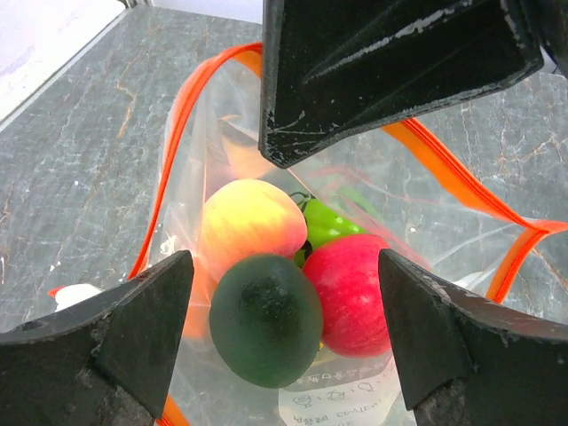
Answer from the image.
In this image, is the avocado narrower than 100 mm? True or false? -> True
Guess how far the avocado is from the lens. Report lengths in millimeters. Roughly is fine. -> Roughly 158 mm from the viewpoint.
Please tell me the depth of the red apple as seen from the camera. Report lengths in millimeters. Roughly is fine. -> Close to 207 mm.
